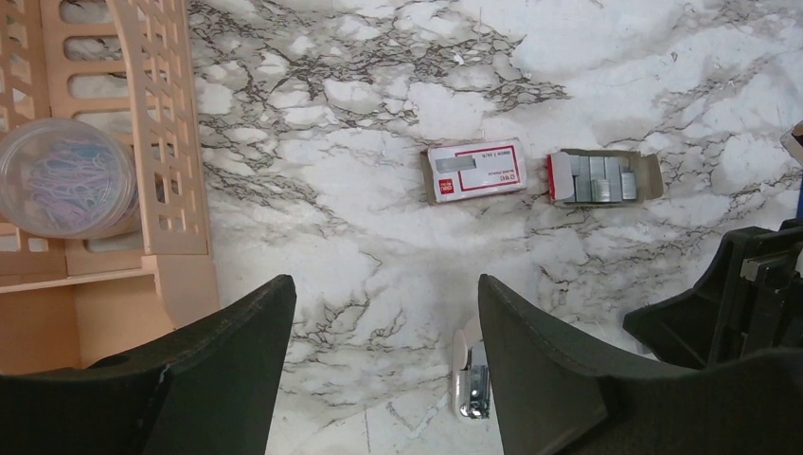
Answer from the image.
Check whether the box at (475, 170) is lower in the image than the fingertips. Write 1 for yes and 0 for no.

0.

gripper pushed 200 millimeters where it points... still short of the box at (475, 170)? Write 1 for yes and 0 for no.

0

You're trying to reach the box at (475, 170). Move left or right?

I'd say right.

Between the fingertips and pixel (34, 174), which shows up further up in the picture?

In the picture, pixel (34, 174) appears further up.

